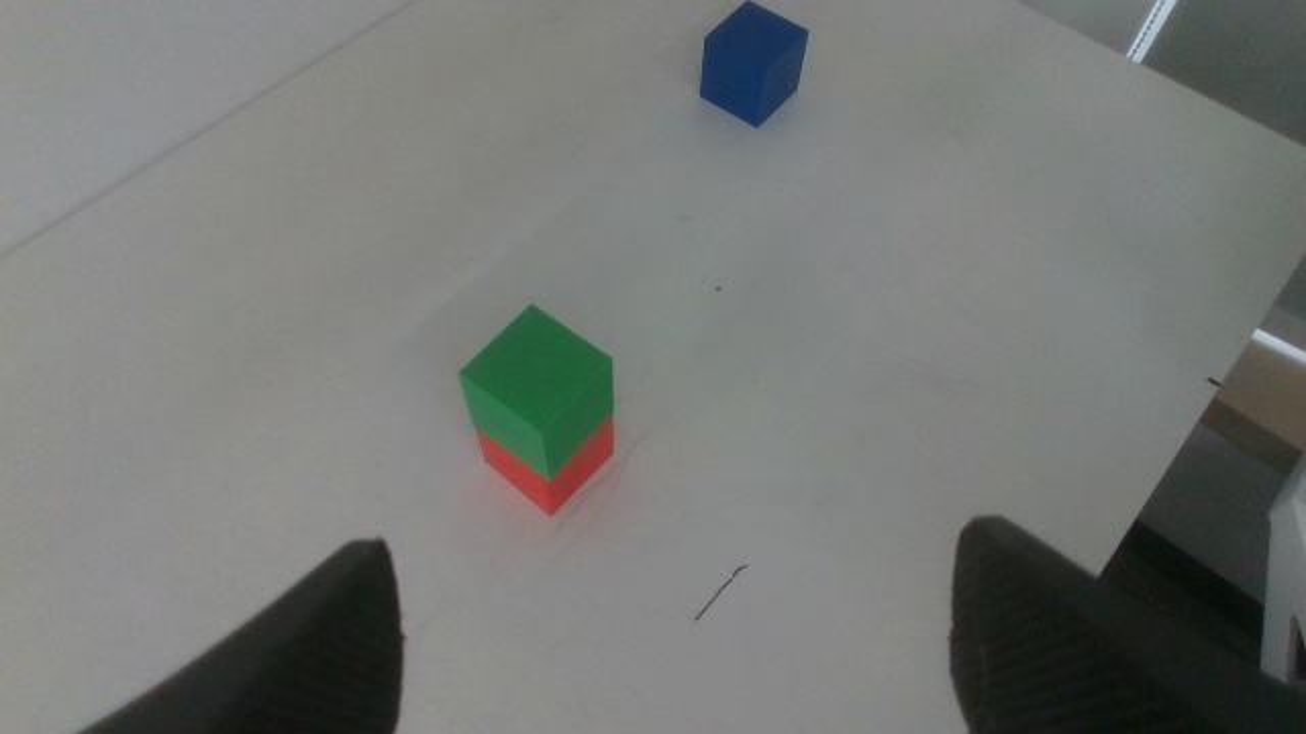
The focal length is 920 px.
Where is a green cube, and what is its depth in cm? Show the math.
Pixel: (537, 378)
Edges: (489, 343), (588, 434)
Apparent size = √((588 − 489)² + (434 − 343)²) = 134 px
True size ≈ 6.6 cm
Distance from the camera = focal length × true size ÷ apparent size = 920 × 6.6 ÷ 134 = 45.3 cm
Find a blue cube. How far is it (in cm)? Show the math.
Pixel: (756, 47)
Edges: (707, 39), (797, 87)
Apparent size = √((797 − 707)² + (87 − 39)²) = 102 px
True size ≈ 7.3 cm
Distance from the camera = focal length × true size ÷ apparent size = 920 × 7.3 ÷ 102 = 65.8 cm
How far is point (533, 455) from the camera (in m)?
0.44
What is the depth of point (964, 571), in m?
0.11
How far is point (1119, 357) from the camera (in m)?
0.54
